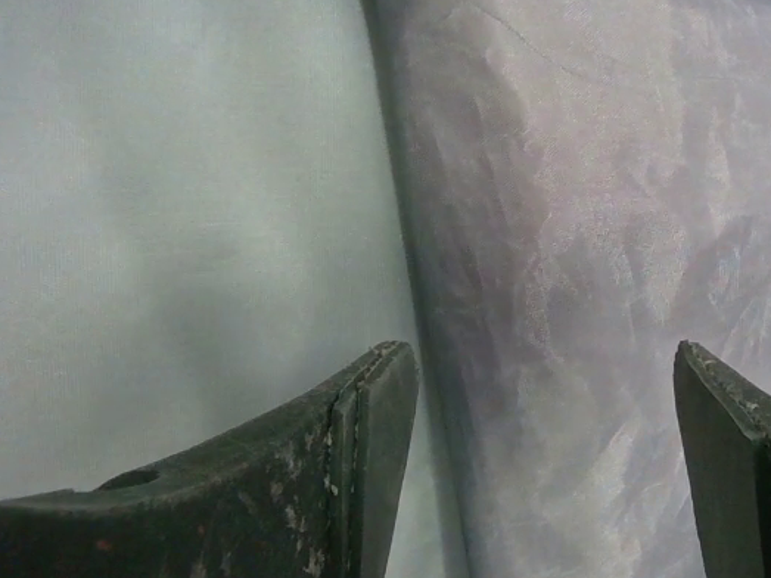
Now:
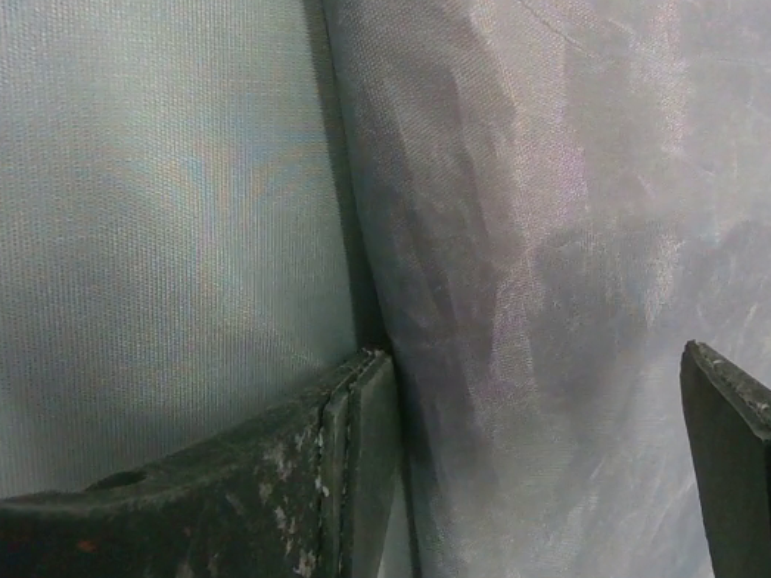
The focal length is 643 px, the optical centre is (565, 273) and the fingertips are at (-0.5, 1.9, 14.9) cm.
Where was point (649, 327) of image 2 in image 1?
[662, 311]
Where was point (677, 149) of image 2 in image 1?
[669, 153]
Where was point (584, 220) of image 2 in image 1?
[590, 211]
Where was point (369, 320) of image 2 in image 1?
[419, 298]
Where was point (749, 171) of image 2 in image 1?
[741, 171]
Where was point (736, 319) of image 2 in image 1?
[753, 310]
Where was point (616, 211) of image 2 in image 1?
[618, 204]
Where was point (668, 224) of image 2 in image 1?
[667, 217]
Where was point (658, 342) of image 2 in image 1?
[668, 322]
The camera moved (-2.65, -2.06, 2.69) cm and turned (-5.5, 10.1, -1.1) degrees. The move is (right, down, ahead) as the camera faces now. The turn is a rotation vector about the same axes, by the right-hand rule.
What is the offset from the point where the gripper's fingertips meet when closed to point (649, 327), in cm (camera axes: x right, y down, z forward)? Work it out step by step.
Same point in image 1: (662, 311)
Lens distortion: small
Without the rotation = (662, 311) rotated by (5.5, -10.1, 1.1) degrees = (548, 250)
Parallax in x = 548 - 649 = -101 px
Pixels from centre = 548 - 565 = -17 px
Depth = (focal length * move right - pixels from centre * move ahead) / parallax = (643 * (-2.65) - (-17) * 2.69) / (-101) = (-1703.95 - (-45.73)) / (-101) = -1658.22 / (-101) = 16.4 cm
Right of the camera = (x - centre x) * depth / focal length = (649 - 565) * 16.4 / 643 = 2.1 cm
Down from the camera = (y - centre y) * depth / focal length = (327 - 273) * 16.4 / 643 = 1.4 cm
Offset = (right, down, depth) - fingertips = (2.1, 1.4, 16.4) - (-0.5, 1.9, 14.9) = (2.6, -0.5, 1.5) cm
Would the fingertips close on that exact spot? maybe
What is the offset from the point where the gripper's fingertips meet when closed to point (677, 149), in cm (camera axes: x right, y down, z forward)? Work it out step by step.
Same point in image 1: (669, 153)
Lens distortion: small
Without the rotation = (669, 153) rotated by (5.5, -10.1, 1.1) degrees = (559, 91)
Parallax in x = 559 - 677 = -118 px
Pixels from centre = 559 - 565 = -6 px
Depth = (focal length * move right - pixels from centre * move ahead) / parallax = (643 * (-2.65) - (-6) * 2.69) / (-118) = (-1703.95 - (-16.14)) / (-118) = -1687.81 / (-118) = 14.3 cm
Right of the camera = (x - centre x) * depth / focal length = (677 - 565) * 14.3 / 643 = 2.5 cm
Down from the camera = (y - centre y) * depth / focal length = (149 - 273) * 14.3 / 643 = -2.8 cm
Offset = (right, down, depth) - fingertips = (2.5, -2.8, 14.3) - (-0.5, 1.9, 14.9) = (3.0, -4.7, -0.6) cm
Would the fingertips close on that exact spot? no
